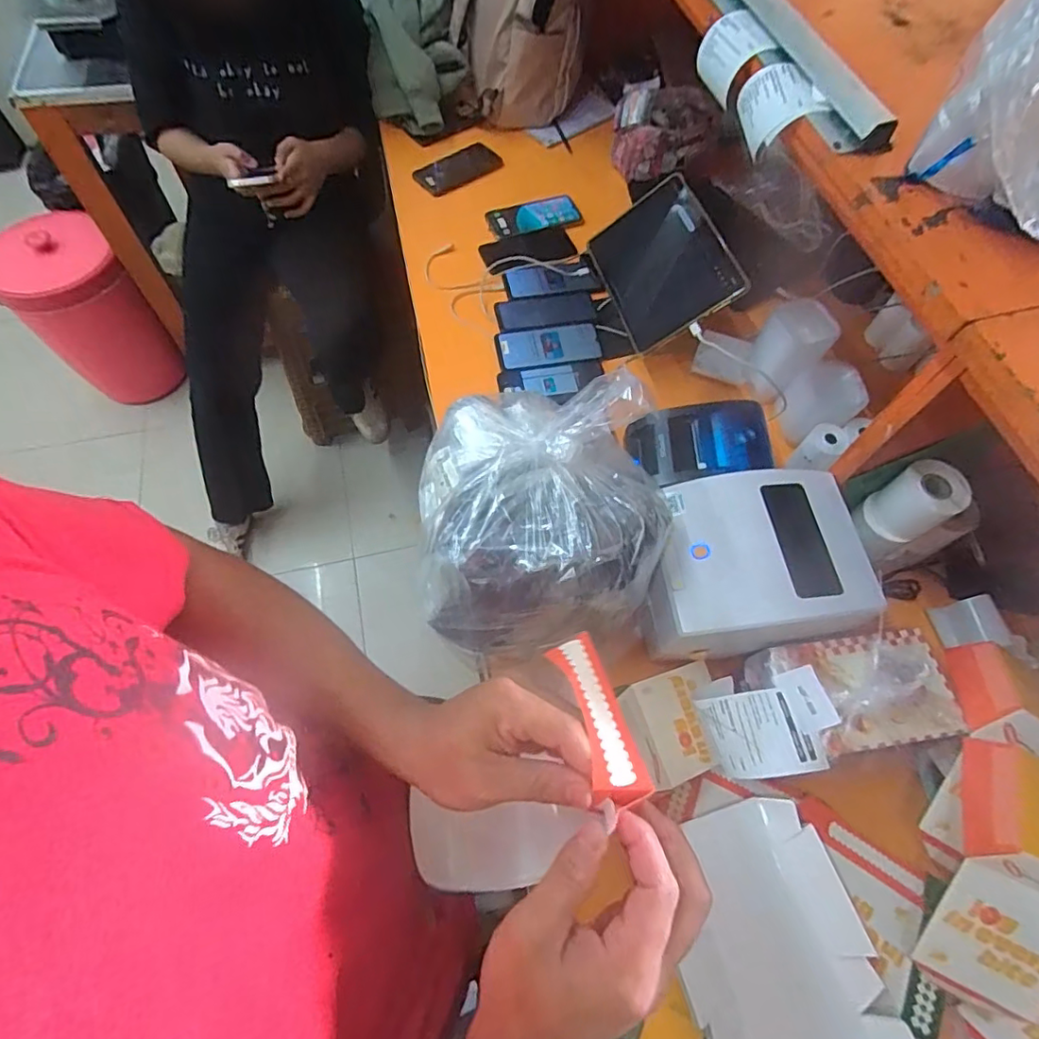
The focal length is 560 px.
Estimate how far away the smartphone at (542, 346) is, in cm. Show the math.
Edges: (496, 353), (599, 341)
True span across the line of sight ≈ 16.4 cm
Apparent span = √((599 - 496)² + (353 - 341)²) = 104 px
Distance = focal length · true span / apparent span = 560 · 16.4 / 104 = 88.3 cm
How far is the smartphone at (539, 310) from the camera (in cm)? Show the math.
Edges: (496, 318), (595, 306)
True span across the line of sight ≈ 16.3 cm
Apparent span = √((595 - 496)² + (318 - 306)²) = 100 px
Distance = focal length · true span / apparent span = 560 · 16.3 / 100 = 91.3 cm
